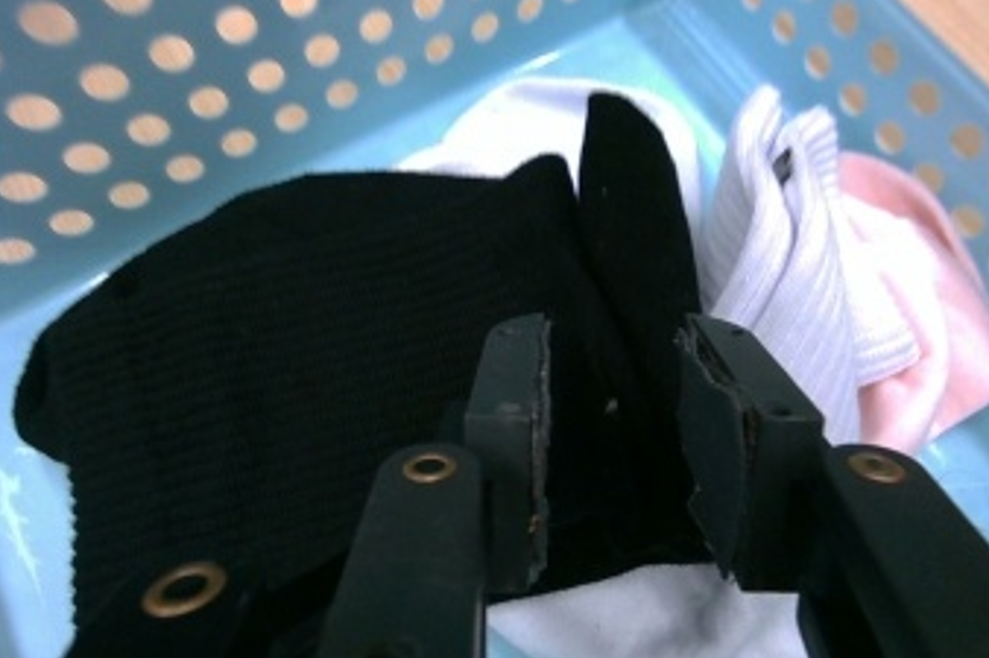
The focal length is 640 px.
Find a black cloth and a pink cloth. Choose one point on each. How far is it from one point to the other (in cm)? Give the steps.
Black cloth: pixel (258, 361), depth: about 13.8 cm
Pink cloth: pixel (923, 399), depth: about 14.5 cm
Gap in the image plane: about 14.9 cm
Depth gap = 14.5 - 13.8 = 0.7 cm
Total distance = sqrt(gap in the image plane^2 + depth gap^2) = sqrt(14.9^2 + 0.7^2) = 14.9 cm
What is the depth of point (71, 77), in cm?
13.0
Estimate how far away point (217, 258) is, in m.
0.14
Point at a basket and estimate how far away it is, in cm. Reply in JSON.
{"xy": [141, 95], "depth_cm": 14.2}
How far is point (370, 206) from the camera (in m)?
0.15
